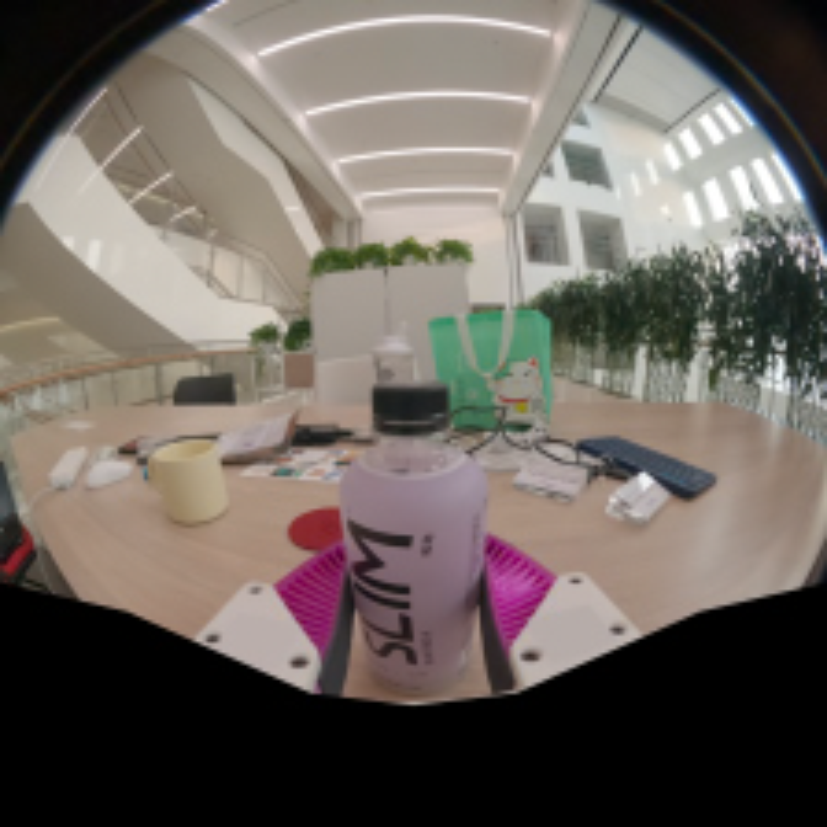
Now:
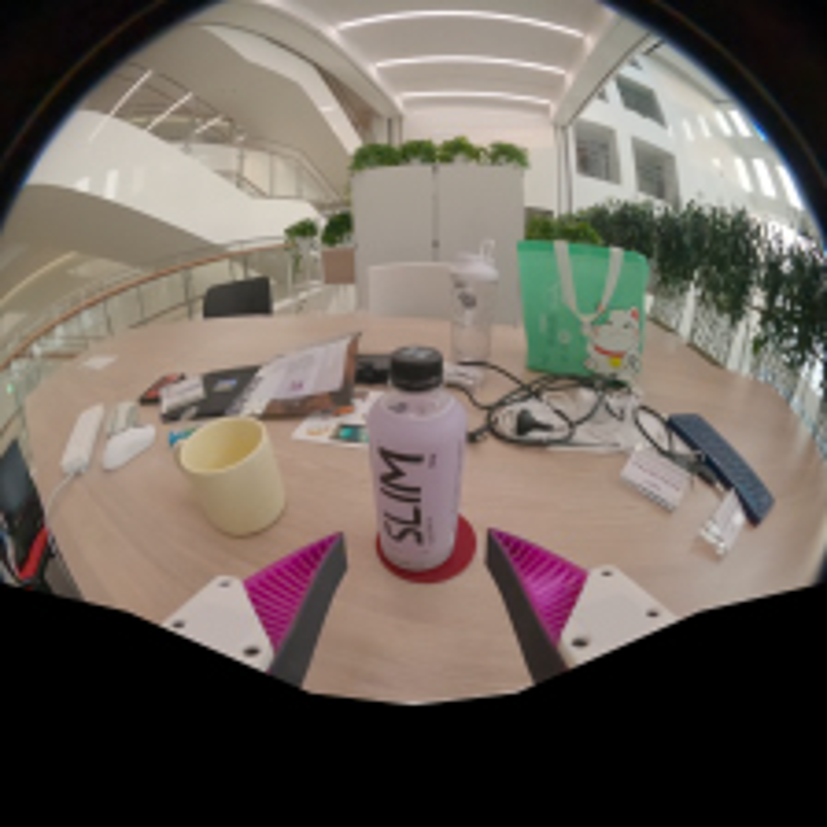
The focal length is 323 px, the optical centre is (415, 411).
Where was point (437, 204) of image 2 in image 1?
[388, 308]
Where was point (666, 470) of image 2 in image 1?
[563, 472]
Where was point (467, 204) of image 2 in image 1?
[415, 306]
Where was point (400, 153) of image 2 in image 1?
[355, 256]
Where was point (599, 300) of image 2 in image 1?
[497, 356]
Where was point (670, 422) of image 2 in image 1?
[579, 445]
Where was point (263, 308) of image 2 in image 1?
[227, 397]
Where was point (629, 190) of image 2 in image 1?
[577, 268]
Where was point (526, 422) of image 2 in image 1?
hidden
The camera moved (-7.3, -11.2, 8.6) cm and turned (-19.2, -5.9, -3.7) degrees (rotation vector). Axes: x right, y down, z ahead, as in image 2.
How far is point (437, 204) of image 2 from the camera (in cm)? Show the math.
In image 1: (388, 308)
Lens distortion: too large to triangulate
Depth by eye ≈ 246.3 cm
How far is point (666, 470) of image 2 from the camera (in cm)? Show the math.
In image 1: (563, 472)
Lens distortion: too large to triangulate
Depth by eye ≈ 31.1 cm
